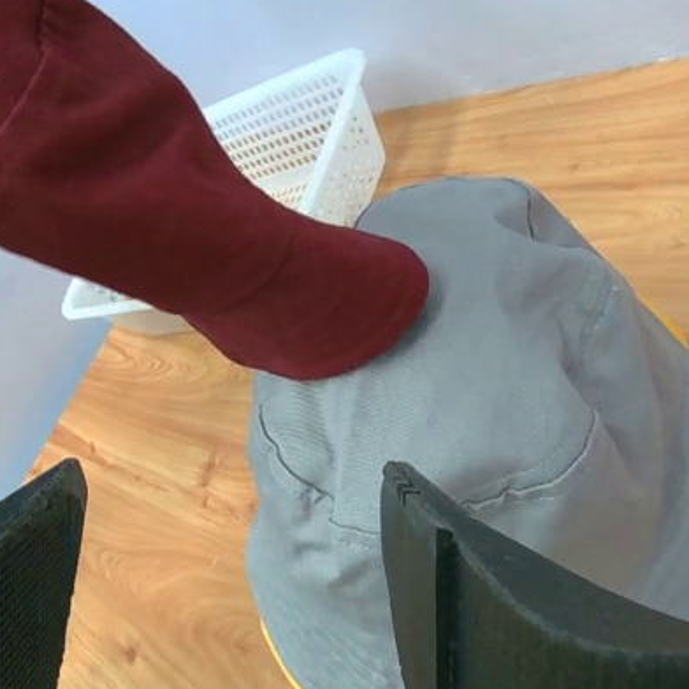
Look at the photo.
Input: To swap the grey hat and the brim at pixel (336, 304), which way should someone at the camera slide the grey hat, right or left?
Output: left
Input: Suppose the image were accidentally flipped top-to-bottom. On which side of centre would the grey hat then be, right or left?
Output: right
